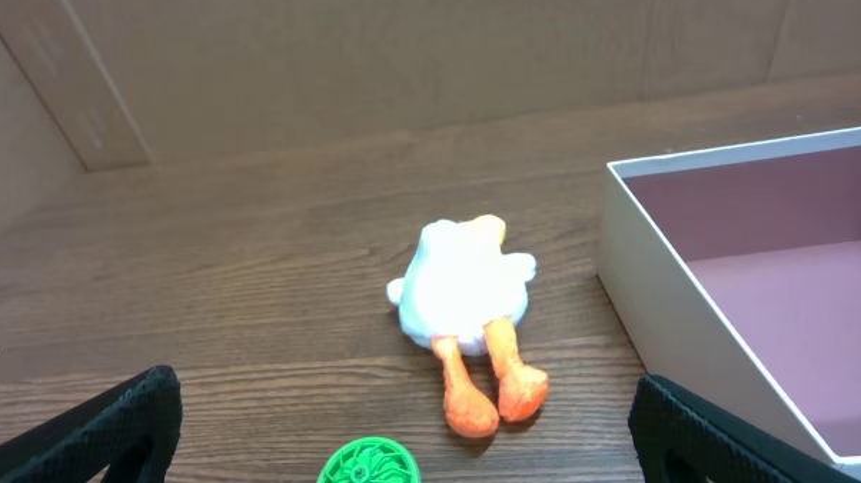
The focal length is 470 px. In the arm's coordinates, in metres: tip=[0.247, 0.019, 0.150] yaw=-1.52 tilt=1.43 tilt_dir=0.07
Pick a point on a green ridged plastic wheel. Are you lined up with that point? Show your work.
Green ridged plastic wheel: pixel (374, 460)
Spot straight below the gripper: below the image
Gap right in the image ≈ -0.037 m
Gap up in the image ≈ 0.061 m
Image right, in the arm's axes = (cos(yaw), sin(yaw)) = (cos(-1.52), sin(-1.52)) = (0.051, -0.999)
Image up, in the arm's axes = (-sin(yaw), cos(yaw)) = (0.999, 0.051)
Move = gap right × image right + gap up × image up = -0.037 × (0.051, -0.999) + 0.061 × (0.999, 0.051) = (0.059, 0.040) m
Goal = tip + move = (0.247, 0.019) + (0.059, 0.040) = (0.306, 0.059) m
Distance to move = √(0.059² + 0.040²) = 0.071 m
Lined up (within 0.02 m)? 0.071 ≥ 0.02, so no
